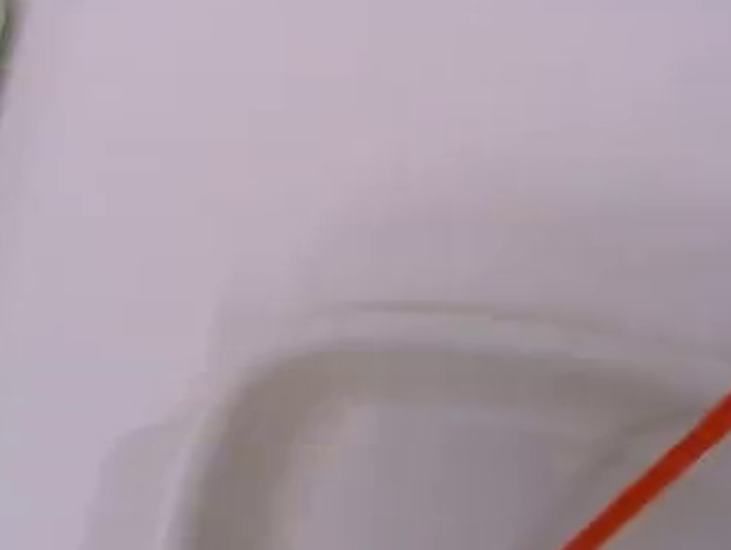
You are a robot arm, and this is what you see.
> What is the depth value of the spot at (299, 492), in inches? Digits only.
11
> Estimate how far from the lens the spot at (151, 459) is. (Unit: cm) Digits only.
29
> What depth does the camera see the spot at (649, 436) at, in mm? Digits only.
255
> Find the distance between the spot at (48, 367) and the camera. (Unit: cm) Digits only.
30
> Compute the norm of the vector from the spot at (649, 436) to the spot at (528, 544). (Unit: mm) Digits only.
46
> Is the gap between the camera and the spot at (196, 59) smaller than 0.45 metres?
Yes.
